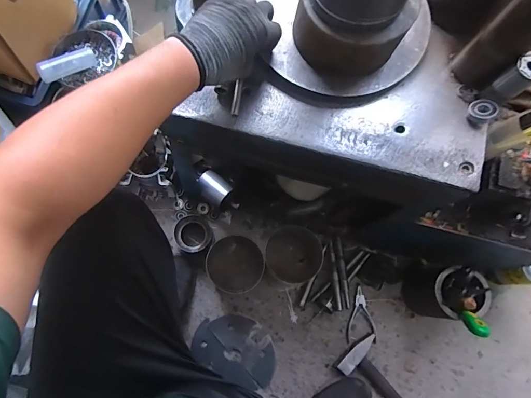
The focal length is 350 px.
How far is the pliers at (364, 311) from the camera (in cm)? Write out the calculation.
Edges: (359, 284), (375, 342)
Actual span parallel to the image plane ~ 14.4 cm
Apparent span = sqrt((375 - 359)**2 + (342 - 284)**2) = 60 px
Depth = focal length * actual span / apparent span = 350 * 14.4 / 60 = 84.0 cm
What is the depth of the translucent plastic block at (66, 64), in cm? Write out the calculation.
Edges: (38, 74), (95, 54)
Actual span parallel to the image plane ~ 11.2 cm
Apparent span = sqrt((95 - 38)**2 + (74 - 54)**2) = 60 px
Depth = focal length * actual span / apparent span = 350 * 11.2 / 60 = 65.3 cm
